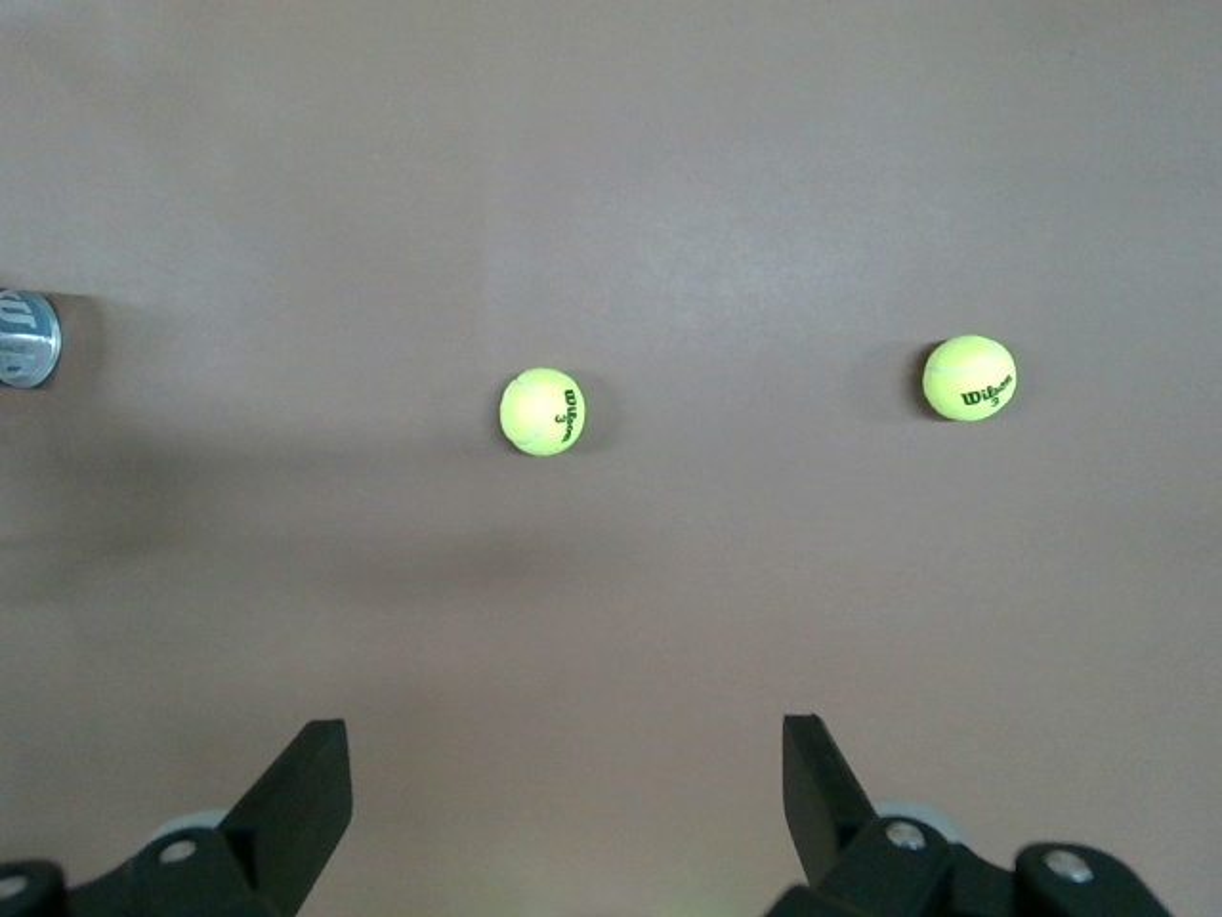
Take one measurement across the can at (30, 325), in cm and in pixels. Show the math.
Physical size ≈ 7.3 cm
Edges: (30, 293), (30, 386)
Size in the image = 386 - 293 = 93 px
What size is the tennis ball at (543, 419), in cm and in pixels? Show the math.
Physical size ≈ 6.6 cm
Edges: (543, 369), (543, 455)
Size in the image = 455 - 369 = 86 px
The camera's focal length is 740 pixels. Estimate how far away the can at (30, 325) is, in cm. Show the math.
Depth = focal length · physical size / size in the image = 740 · 7.3 / 93 = 58.1 cm
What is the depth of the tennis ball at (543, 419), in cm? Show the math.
Depth = focal length · physical size / size in the image = 740 · 6.6 / 86 = 56.8 cm
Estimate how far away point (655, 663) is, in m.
0.656
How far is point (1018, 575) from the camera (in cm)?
64.8
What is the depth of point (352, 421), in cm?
61.9
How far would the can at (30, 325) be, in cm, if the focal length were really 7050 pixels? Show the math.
Depth = focal length · physical size / size in the image = 7050 · 7.3 / 93 = 553.4 cm
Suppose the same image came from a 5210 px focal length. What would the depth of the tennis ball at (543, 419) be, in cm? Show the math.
Depth = focal length · physical size / size in the image = 5210 · 6.6 / 86 = 399.8 cm
